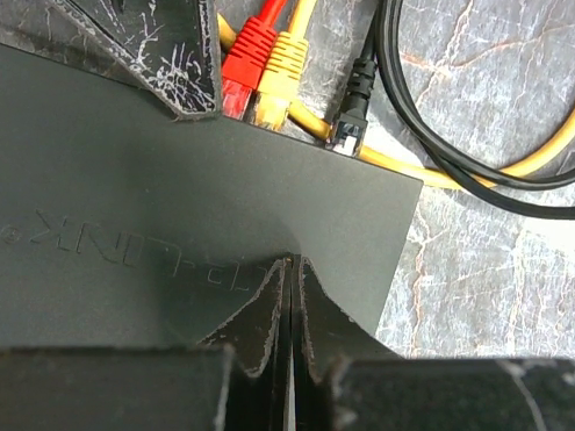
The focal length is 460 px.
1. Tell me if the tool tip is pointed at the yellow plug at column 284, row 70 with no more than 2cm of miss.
no
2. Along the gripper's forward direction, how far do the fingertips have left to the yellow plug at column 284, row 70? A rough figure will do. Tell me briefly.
That'd be 6cm.
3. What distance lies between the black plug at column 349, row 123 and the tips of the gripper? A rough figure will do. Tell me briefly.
Around 6cm, I'd say.
